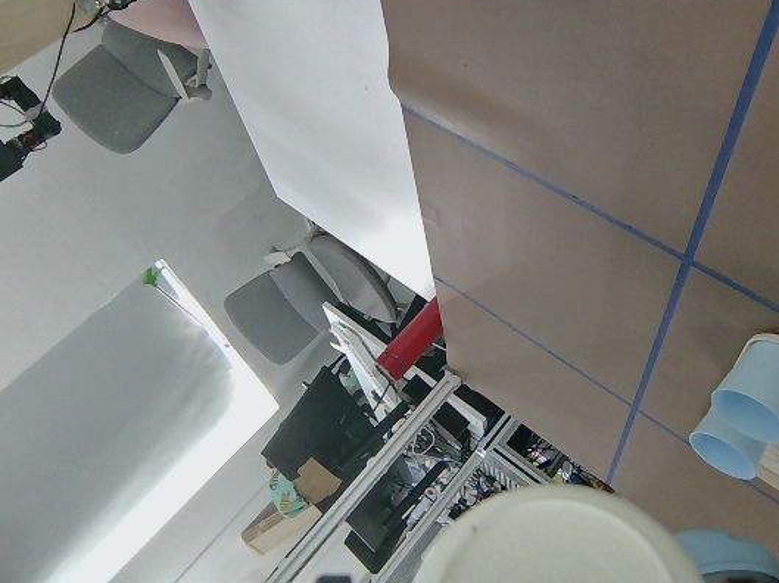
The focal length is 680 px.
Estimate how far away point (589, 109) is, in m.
0.64
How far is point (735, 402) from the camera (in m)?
0.69
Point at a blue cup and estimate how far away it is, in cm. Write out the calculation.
Pixel: (760, 395)
Endpoints: (743, 432), (778, 345)
Apparent size = sqrt((778 - 743)**2 + (432 - 345)**2) = 94 px
Real size ~ 9.7 cm
Distance = focal length * real size / apparent size = 680 * 9.7 / 94 = 70.2 cm
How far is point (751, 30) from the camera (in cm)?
48.0
